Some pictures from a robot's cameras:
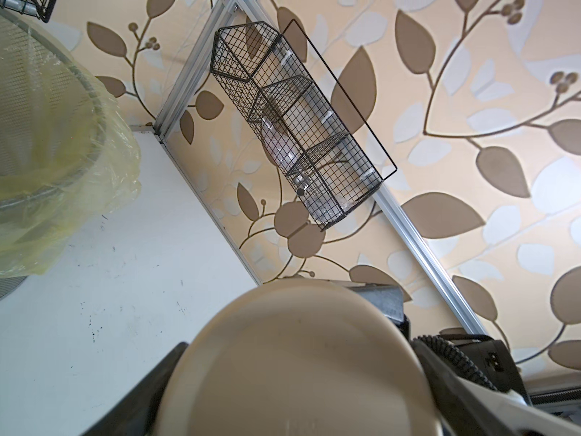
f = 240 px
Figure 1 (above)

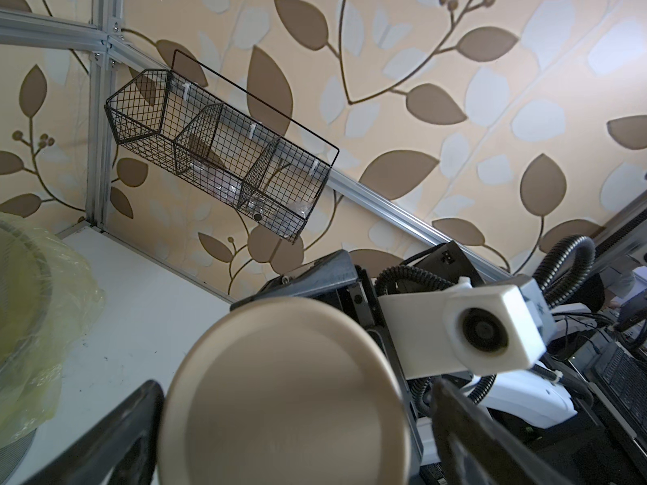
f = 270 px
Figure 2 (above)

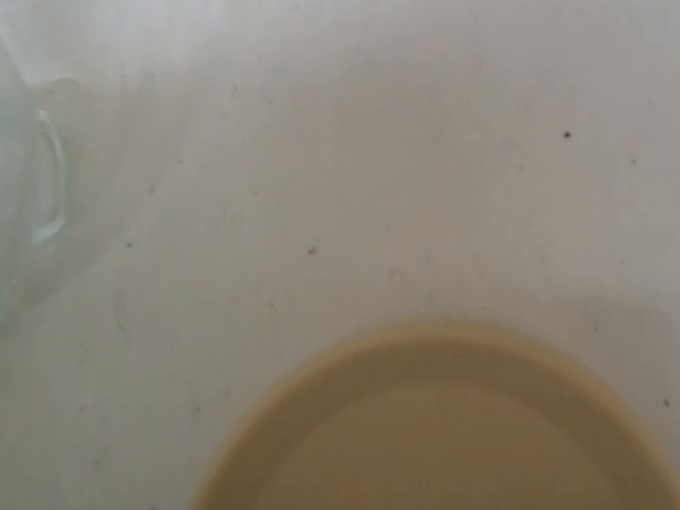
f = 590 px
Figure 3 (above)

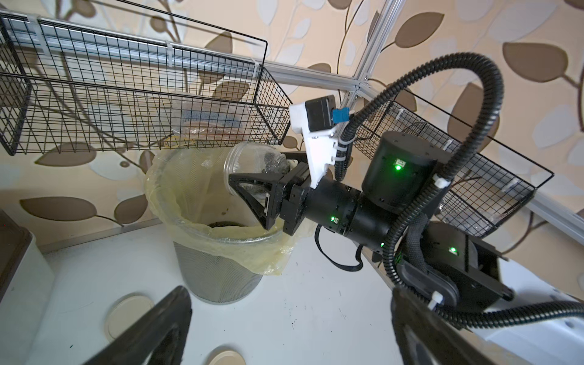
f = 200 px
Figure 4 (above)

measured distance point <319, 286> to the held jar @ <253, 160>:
0.447 m
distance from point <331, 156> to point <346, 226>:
0.078 m
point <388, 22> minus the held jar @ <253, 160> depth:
0.290 m
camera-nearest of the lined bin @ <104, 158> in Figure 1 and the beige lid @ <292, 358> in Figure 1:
the beige lid
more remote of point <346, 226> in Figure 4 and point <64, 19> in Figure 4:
point <64, 19> in Figure 4
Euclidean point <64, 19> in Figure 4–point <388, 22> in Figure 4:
0.689 m
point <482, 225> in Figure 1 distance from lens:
0.447 m
